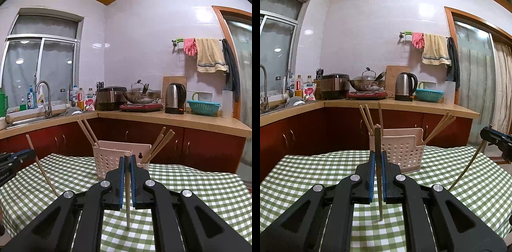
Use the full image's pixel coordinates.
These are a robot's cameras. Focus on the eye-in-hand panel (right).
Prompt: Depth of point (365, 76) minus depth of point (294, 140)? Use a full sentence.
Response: The additional distance from the camera to point (365, 76), beyond point (294, 140), is 0.314 metres.

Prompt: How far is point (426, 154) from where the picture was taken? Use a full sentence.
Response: Point (426, 154) appears at a camera distance of 0.513 metres.

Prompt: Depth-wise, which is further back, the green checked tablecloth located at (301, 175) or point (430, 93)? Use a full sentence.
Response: Ranking the green checked tablecloth located at (301, 175) and point (430, 93) by depth, the farther comes out as point (430, 93).

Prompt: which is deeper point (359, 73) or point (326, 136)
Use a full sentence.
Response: Between point (359, 73) and point (326, 136), the object deeper in the scene is point (359, 73).

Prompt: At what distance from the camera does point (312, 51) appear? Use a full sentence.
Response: Point (312, 51) appears at a camera distance of 1.113 metres.

